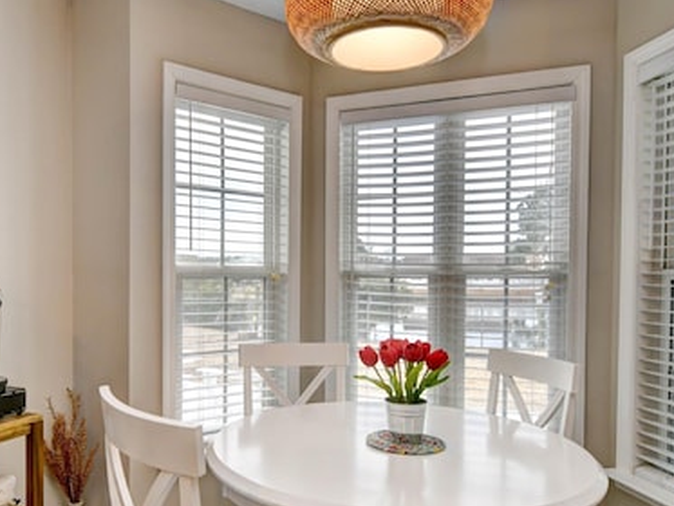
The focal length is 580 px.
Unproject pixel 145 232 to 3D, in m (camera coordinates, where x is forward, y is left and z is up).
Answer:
(2.40, 0.81, 0.09)

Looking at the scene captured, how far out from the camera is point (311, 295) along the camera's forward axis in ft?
10.1

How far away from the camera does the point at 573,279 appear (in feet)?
8.59

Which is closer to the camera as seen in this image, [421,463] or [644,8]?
[421,463]

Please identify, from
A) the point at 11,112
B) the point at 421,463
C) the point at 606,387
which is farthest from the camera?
the point at 606,387

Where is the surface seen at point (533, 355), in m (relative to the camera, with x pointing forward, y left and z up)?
(2.46, -0.81, -0.43)

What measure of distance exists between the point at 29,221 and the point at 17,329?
1.43 ft

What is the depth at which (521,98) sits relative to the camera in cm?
270

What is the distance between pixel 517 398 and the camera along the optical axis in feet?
7.64

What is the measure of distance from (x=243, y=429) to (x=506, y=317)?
1.41m

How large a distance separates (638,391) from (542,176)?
0.99 m

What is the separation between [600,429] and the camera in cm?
256

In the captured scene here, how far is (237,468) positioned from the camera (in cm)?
148

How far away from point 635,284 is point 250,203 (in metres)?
1.70

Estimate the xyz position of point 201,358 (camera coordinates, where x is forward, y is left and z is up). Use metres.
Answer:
(2.58, 0.62, -0.48)

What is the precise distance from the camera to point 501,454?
1.71m

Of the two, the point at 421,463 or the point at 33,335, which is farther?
the point at 33,335

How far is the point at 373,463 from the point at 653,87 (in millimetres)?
1878

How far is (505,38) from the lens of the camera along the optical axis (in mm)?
2753

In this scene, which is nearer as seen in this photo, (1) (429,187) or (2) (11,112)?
(2) (11,112)

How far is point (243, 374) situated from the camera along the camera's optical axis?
263 cm

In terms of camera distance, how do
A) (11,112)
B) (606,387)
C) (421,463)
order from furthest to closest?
(606,387) > (11,112) > (421,463)

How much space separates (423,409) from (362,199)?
56.3 inches
